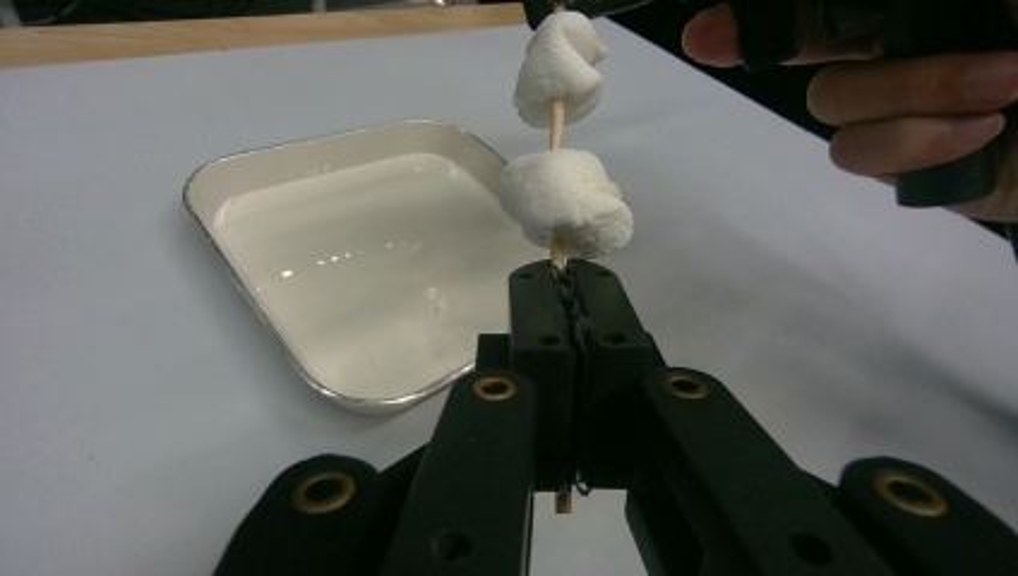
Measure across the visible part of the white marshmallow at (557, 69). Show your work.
Physical size ≈ 2.2 cm
Edges: (523, 65), (599, 74)
Size in pixels = √((599 - 523)² + (74 - 65)²) = 77 px
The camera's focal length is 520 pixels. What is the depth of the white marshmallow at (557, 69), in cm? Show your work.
Depth = focal length × physical size / size in pixels = 520 × 2.2 / 77 = 14.9 cm
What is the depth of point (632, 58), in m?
0.492
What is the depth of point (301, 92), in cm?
32.3
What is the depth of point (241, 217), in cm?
23.4
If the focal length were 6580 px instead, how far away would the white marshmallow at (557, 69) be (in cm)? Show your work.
Depth = focal length × physical size / size in pixels = 6580 × 2.2 / 77 = 188.0 cm
